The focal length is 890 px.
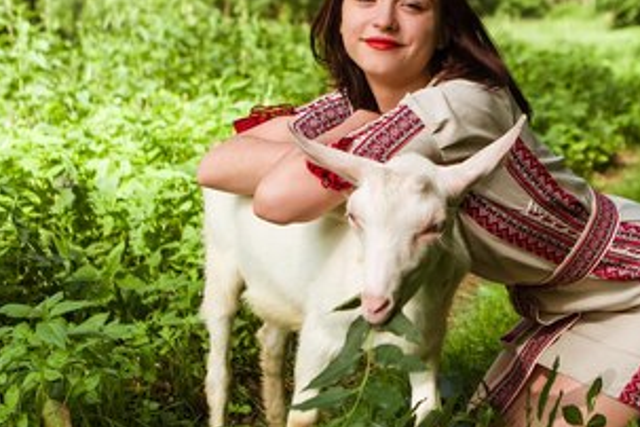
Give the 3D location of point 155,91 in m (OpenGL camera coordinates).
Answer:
(-0.97, 0.73, -5.53)

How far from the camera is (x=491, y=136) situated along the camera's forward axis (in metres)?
2.26

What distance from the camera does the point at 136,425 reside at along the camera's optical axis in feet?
9.70

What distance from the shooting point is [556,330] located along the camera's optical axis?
8.55ft

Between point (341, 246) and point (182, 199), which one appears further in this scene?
point (182, 199)

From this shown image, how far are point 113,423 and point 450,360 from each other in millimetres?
1459

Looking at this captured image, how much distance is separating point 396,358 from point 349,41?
1045mm

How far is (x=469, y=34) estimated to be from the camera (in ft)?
8.17

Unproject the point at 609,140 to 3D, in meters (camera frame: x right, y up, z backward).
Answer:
(2.36, 0.60, -7.06)

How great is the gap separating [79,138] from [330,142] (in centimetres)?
222

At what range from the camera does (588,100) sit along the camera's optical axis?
311 inches

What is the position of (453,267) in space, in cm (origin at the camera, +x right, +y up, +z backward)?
(33, -13, -216)

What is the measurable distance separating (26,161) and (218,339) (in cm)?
136

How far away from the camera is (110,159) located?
4015mm

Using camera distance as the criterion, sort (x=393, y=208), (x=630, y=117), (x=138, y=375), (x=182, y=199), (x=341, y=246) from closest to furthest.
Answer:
(x=393, y=208) < (x=341, y=246) < (x=138, y=375) < (x=182, y=199) < (x=630, y=117)

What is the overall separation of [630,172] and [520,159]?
5171 millimetres

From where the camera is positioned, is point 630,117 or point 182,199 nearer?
point 182,199

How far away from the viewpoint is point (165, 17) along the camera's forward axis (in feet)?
23.2

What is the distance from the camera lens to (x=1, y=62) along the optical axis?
5.35 meters

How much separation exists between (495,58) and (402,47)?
10.7 inches

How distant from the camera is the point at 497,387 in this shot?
2.72 meters

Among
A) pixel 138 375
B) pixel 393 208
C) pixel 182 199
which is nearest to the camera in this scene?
pixel 393 208

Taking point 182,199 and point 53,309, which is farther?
point 182,199
